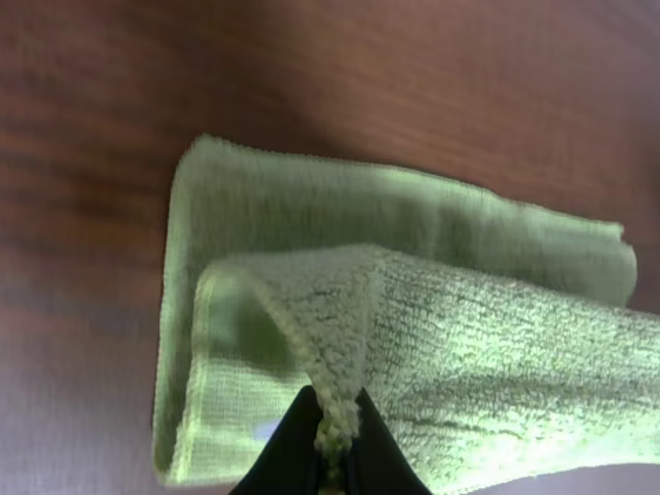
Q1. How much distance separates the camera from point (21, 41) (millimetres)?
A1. 133 mm

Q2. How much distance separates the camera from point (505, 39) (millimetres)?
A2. 245 mm

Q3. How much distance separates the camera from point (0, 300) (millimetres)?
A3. 132 mm

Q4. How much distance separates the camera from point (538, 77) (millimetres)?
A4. 261 mm

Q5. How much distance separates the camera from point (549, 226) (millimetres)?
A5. 269 mm

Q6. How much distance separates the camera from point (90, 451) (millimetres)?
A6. 145 mm

